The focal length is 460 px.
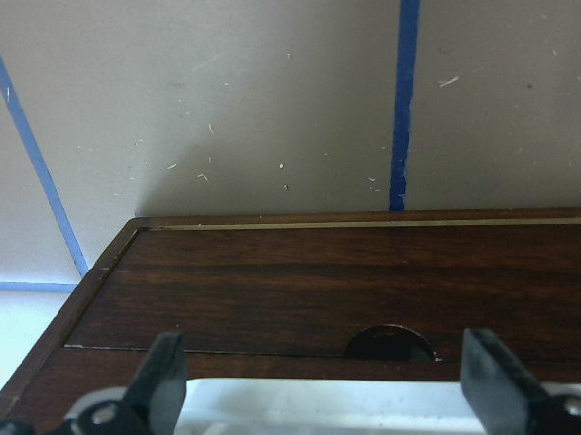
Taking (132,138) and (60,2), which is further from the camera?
(132,138)

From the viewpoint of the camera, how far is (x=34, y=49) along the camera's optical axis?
0.885 feet

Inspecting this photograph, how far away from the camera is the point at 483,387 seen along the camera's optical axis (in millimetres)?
126

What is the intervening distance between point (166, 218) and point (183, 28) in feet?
0.413

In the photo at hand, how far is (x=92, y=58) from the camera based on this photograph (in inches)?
10.56

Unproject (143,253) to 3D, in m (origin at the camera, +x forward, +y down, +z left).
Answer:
(0.291, 0.022, 0.092)

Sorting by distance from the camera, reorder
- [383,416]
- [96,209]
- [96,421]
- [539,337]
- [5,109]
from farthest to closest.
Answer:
[96,209] → [5,109] → [539,337] → [383,416] → [96,421]

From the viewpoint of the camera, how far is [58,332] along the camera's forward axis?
23.6 centimetres

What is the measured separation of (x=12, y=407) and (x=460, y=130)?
0.856 feet

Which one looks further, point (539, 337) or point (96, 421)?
point (539, 337)

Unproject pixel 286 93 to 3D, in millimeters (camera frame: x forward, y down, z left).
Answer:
(263, -70, 3)

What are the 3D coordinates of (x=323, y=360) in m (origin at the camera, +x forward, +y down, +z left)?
(0.203, 0.063, -0.015)

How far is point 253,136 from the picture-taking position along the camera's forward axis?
280mm

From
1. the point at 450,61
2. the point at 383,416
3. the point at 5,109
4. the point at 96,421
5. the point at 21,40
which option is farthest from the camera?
the point at 5,109

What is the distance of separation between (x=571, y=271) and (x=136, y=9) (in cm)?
26.5

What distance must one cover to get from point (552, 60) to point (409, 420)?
0.616 ft

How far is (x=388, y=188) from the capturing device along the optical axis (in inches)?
11.27

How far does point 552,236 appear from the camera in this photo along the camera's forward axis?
260 mm

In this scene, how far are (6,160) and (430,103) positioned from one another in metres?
0.280

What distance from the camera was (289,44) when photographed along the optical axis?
24.7cm

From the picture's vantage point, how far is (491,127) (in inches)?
10.09

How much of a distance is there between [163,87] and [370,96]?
0.392 feet
